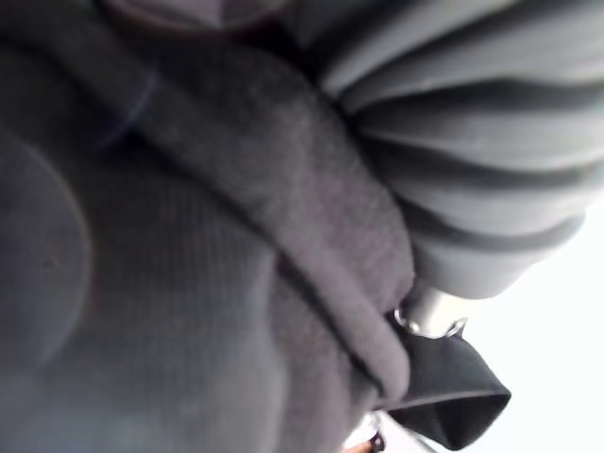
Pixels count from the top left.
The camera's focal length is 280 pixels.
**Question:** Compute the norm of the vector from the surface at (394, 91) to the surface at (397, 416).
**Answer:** About 7.5in.

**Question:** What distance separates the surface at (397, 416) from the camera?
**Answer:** About 7.1in.

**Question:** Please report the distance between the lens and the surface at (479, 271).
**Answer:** About 3.6in.

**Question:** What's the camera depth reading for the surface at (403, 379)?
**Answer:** About 3.9in.

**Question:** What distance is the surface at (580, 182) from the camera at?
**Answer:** About 2.6in.

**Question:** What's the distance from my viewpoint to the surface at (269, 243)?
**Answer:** About 2.4in.

